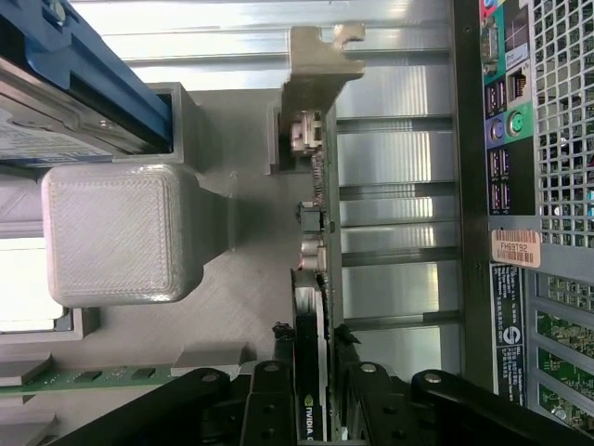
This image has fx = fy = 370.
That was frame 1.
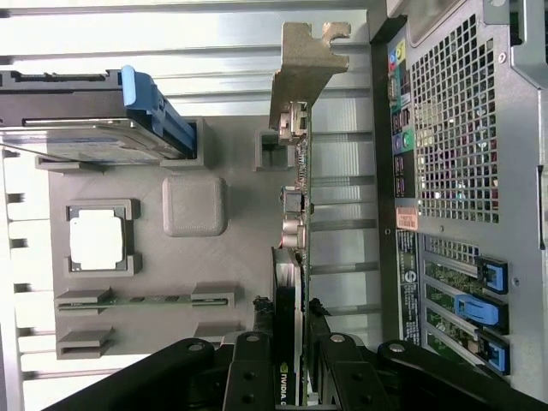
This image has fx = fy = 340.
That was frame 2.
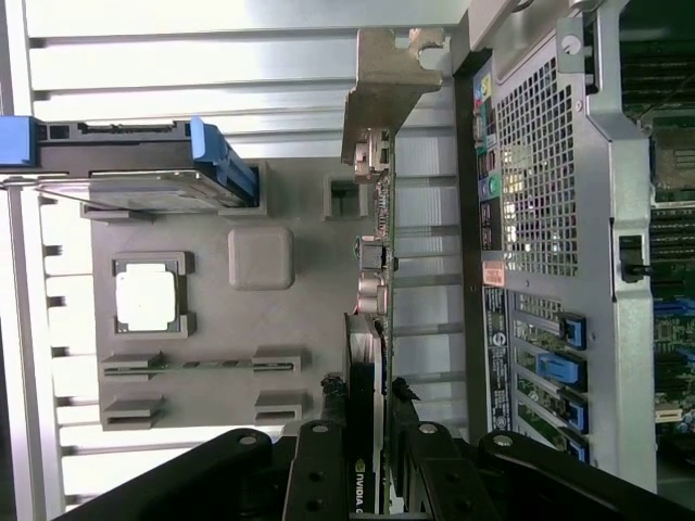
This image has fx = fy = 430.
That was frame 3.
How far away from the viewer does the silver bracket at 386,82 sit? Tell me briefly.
Depth: 12 cm.
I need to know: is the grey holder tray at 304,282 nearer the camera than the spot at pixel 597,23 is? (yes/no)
no
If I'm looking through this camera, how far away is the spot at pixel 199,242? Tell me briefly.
Looks like 33 cm.
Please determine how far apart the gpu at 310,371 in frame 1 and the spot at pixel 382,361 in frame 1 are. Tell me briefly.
They're about 10 cm apart.
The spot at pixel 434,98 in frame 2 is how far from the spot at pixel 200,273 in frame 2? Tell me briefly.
Approximately 23 cm.
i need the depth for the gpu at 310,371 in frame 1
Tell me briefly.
14 cm, roughly.
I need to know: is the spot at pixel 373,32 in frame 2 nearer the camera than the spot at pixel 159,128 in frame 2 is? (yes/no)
no
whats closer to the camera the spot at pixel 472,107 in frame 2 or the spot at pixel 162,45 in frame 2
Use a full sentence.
The closer one is the spot at pixel 472,107 in frame 2.
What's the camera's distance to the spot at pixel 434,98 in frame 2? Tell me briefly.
22 cm or so.
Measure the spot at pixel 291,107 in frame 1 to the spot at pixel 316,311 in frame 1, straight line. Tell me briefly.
Approximately 8 cm.
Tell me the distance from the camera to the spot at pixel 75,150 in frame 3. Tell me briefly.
It's 18 cm away.
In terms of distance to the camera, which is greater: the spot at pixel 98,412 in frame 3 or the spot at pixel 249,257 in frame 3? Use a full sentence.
The farther one is the spot at pixel 98,412 in frame 3.
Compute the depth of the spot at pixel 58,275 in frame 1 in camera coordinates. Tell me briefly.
7 cm.
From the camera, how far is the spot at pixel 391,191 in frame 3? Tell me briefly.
14 cm or so.
